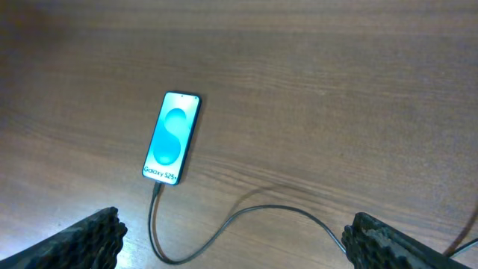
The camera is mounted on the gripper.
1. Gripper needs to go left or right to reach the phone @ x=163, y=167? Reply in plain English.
For alignment with the phone, the direction of travel is left.
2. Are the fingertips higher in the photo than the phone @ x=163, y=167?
No.
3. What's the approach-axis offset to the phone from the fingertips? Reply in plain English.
The approach depth from the fingertips to the phone is about 28.2 centimetres.
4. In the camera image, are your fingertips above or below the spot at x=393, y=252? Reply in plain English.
The fingertips appear above the spot at x=393, y=252 in the camera image.
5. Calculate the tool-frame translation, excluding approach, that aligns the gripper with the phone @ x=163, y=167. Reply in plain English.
The sideways and vertical offset from the gripper's axis to the phone @ x=163, y=167 is 12.8 centimetres left and 15.4 centimetres down.
